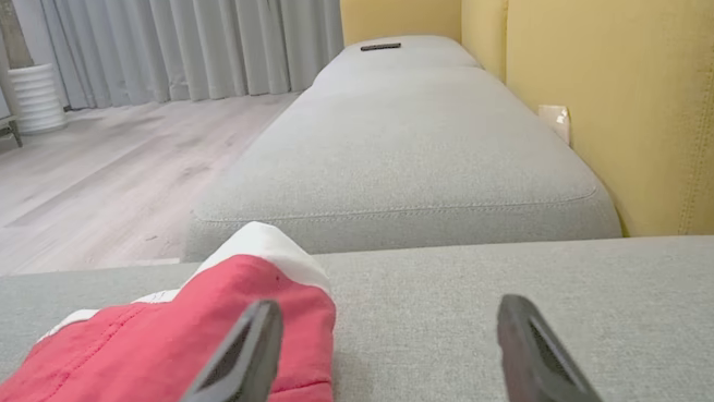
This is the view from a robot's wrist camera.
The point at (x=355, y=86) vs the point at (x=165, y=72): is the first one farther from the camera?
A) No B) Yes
A) No
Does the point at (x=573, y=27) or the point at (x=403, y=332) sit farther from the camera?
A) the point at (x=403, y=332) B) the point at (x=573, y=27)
B) the point at (x=573, y=27)
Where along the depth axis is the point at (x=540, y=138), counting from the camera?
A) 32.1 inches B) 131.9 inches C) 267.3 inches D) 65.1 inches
A) 32.1 inches
